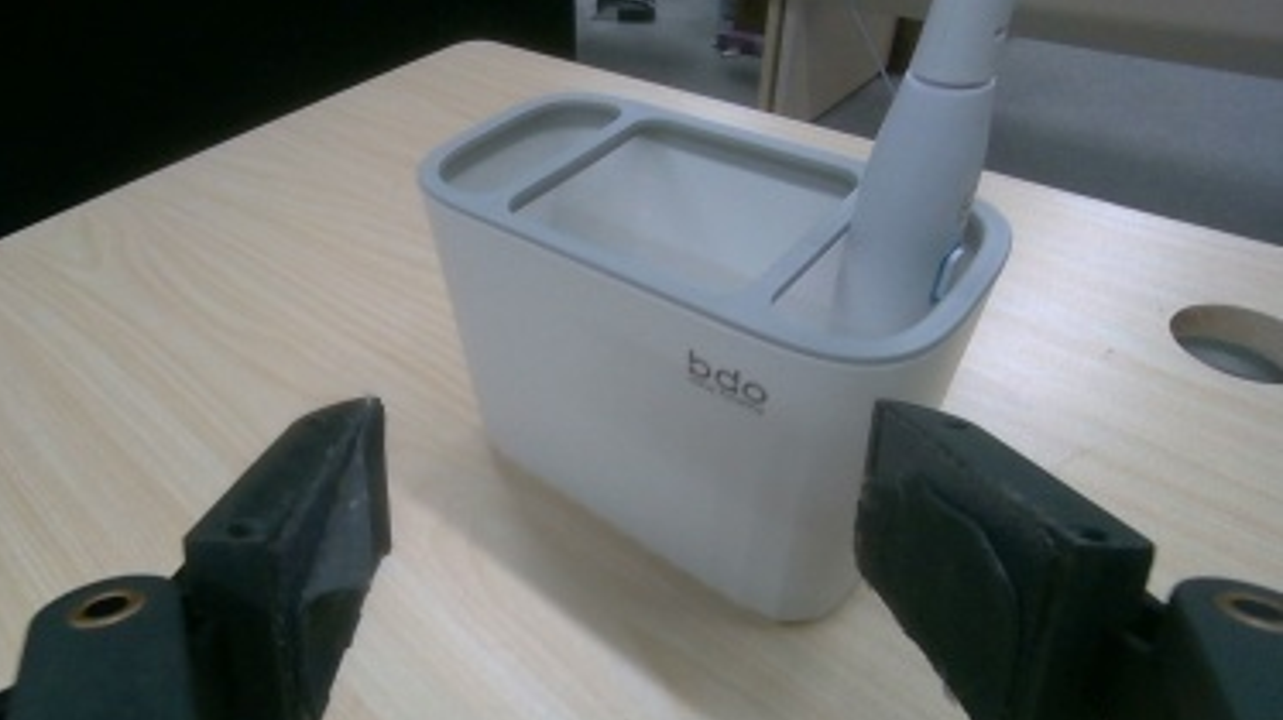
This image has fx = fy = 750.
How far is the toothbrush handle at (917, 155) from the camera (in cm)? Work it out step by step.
Physical size ~ 2.1 cm
Endpoints: (876, 143), (978, 173)
Size in pixels = sqrt((978 - 876)**2 + (173 - 143)**2) = 106 px
Depth = focal length * physical size / size in pixels = 750 * 2.1 / 106 = 14.9 cm
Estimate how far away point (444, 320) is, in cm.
34.4
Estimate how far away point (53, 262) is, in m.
0.405
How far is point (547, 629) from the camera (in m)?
0.231
